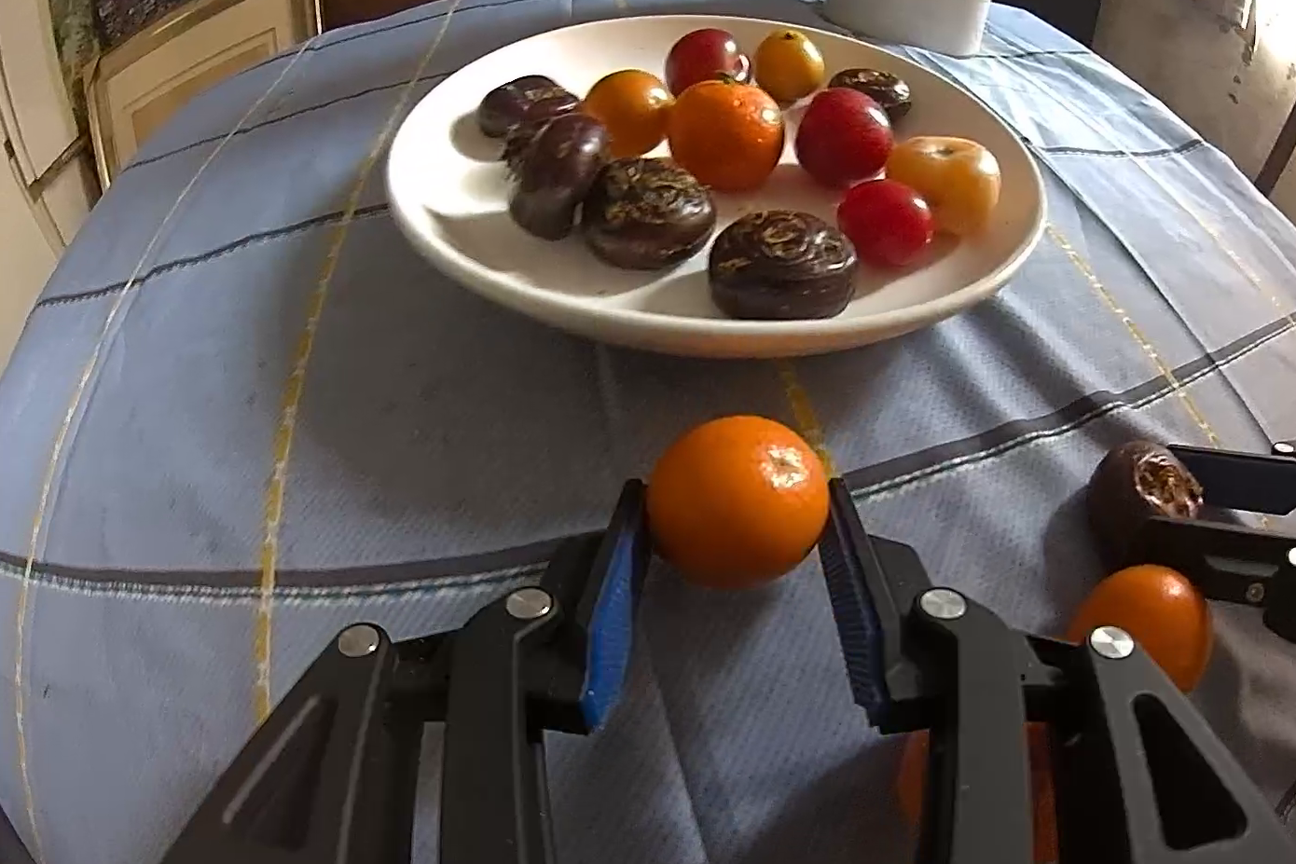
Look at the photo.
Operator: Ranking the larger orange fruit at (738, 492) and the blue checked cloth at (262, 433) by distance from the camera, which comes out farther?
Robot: the blue checked cloth
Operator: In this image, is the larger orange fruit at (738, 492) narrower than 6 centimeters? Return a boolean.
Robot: true
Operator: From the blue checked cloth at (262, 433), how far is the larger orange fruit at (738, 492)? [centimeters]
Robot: 15.5 centimeters
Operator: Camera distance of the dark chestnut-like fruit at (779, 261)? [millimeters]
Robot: 150 millimeters
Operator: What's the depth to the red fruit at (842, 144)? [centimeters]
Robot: 19.8 centimeters
